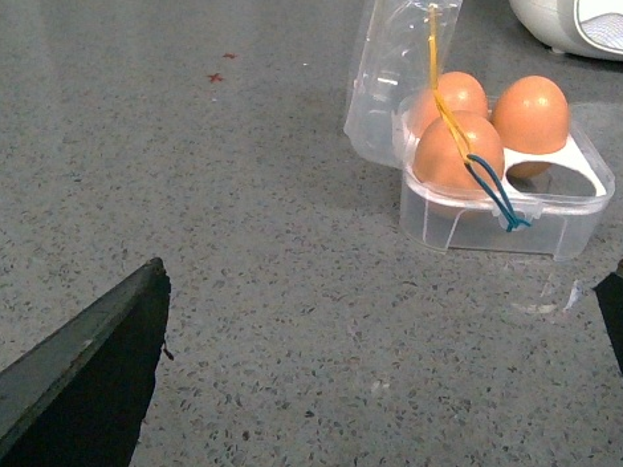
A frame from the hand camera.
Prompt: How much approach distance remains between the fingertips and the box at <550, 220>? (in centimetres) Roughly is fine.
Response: 13 cm

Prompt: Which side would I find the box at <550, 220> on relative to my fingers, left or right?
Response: right

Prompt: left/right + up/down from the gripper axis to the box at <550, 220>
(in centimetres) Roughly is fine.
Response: right: 9 cm, then down: 8 cm

